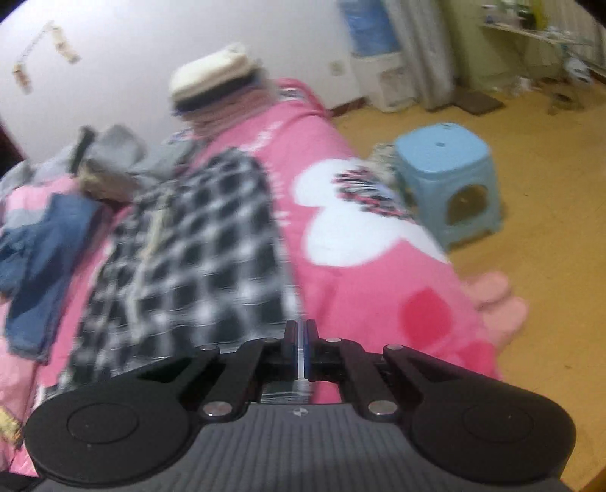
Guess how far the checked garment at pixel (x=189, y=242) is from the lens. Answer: Approximately 38 cm
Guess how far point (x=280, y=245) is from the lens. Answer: Approximately 29 cm
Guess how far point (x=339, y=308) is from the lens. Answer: Approximately 22 cm
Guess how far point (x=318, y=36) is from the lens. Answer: Approximately 128 cm
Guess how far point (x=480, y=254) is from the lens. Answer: Approximately 72 cm
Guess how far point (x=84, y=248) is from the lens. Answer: Approximately 54 cm
